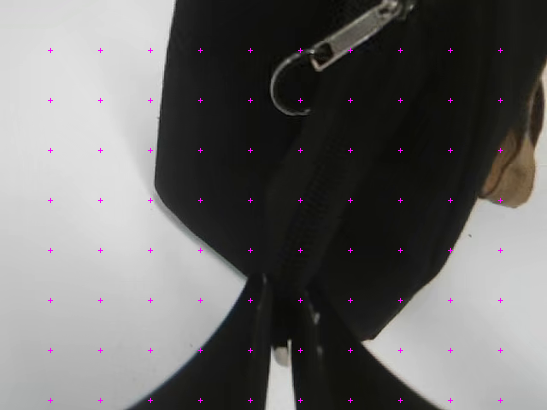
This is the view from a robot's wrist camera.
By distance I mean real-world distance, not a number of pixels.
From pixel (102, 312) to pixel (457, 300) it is 7.4 in.
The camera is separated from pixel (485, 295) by 9.3 in.
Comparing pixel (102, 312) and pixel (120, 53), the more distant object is pixel (120, 53).
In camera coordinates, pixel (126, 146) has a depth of 10.0 in.
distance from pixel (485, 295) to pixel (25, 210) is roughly 10.1 in
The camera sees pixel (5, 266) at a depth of 8.3 in.
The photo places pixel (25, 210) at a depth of 8.9 in.
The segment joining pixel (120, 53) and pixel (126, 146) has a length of 3.1 in.
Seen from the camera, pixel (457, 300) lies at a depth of 9.2 in.
